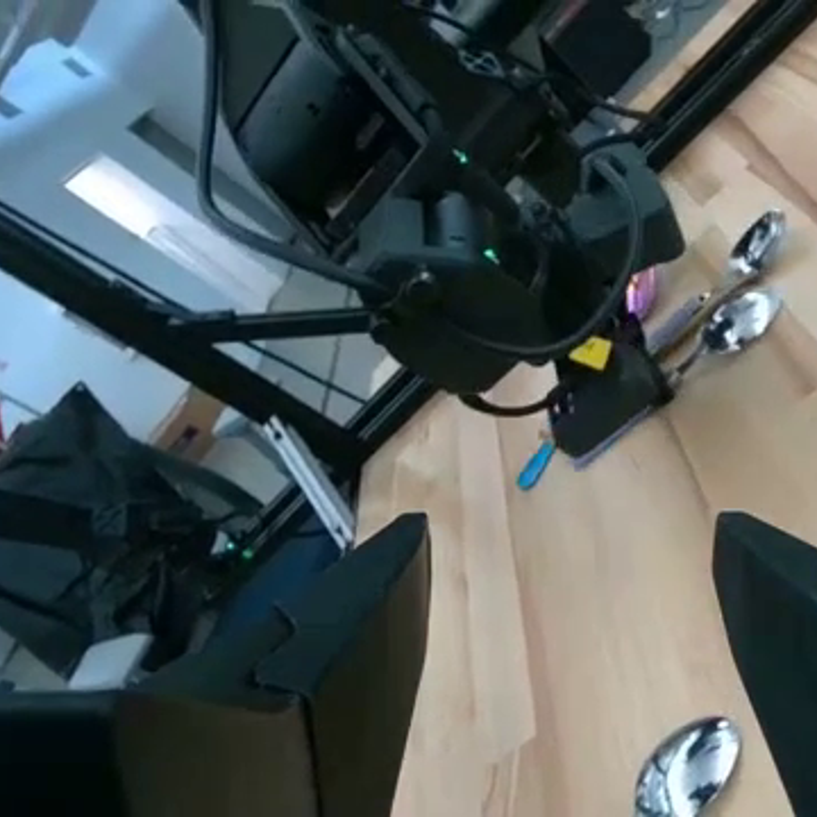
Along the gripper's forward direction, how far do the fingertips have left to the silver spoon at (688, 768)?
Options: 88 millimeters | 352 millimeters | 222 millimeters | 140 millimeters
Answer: 140 millimeters
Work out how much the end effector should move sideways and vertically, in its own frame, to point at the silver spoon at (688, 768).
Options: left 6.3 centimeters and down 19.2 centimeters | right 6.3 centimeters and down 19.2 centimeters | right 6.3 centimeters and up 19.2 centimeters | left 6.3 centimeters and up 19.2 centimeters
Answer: right 6.3 centimeters and down 19.2 centimeters
